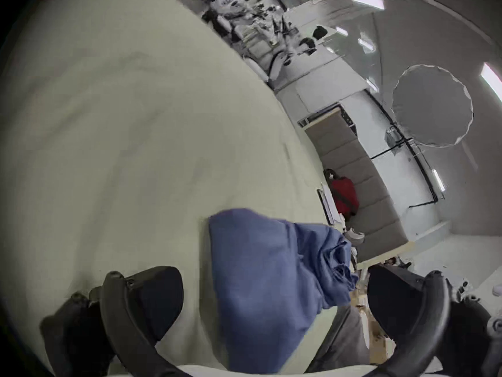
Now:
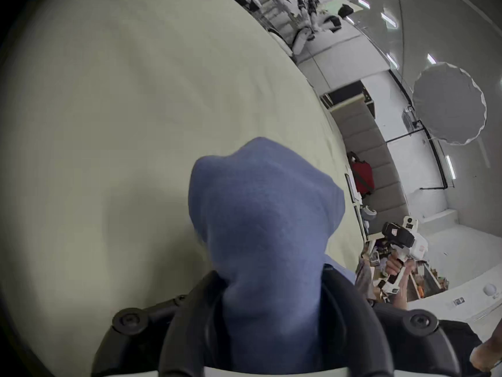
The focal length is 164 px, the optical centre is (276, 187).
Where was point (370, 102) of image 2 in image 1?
[352, 125]
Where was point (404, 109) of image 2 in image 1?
[386, 130]
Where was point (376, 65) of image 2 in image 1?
[354, 86]
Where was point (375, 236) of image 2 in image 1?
[366, 263]
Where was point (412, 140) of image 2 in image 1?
[397, 159]
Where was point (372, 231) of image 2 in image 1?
[360, 259]
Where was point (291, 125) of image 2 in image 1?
[179, 86]
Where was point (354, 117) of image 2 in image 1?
[331, 132]
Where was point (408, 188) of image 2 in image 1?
[398, 209]
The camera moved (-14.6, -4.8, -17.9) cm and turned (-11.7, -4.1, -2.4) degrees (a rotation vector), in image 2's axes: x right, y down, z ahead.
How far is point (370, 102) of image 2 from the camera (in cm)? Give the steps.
In image 1: (352, 125)
Lens distortion: too large to triangulate
Depth by eye ≈ 347.9 cm
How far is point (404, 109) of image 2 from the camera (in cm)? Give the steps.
In image 1: (386, 130)
Lens distortion: too large to triangulate
Depth by eye ≈ 492.8 cm
